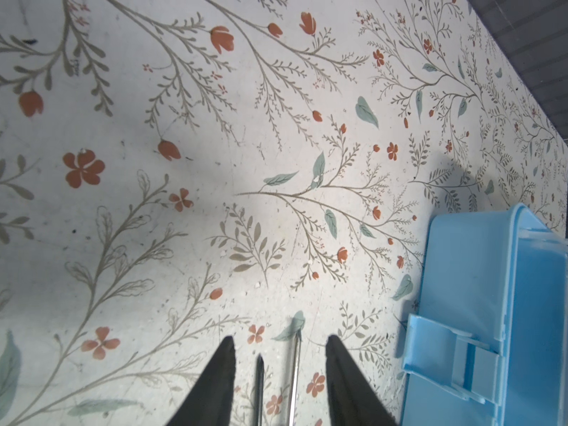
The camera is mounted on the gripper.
The camera sees the spot at pixel x=322, y=183 at a depth of 188 mm.
The depth of the spot at pixel x=527, y=283 is 277 mm.
The z-distance from the camera to the spot at pixel x=276, y=175 is 167 mm.
From the viewpoint of this photo, the spot at pixel x=42, y=221 is 105 mm away.
Relative to the camera, the spot at pixel x=554, y=36 sits at a depth of 384 mm.
The spot at pixel x=100, y=113 lies at roughly 117 mm from the camera.
As the crow flies, the spot at pixel x=322, y=183 to the spot at pixel x=527, y=283 is 280 mm.
The distance from the camera to the spot at pixel x=103, y=231 is 116 mm.
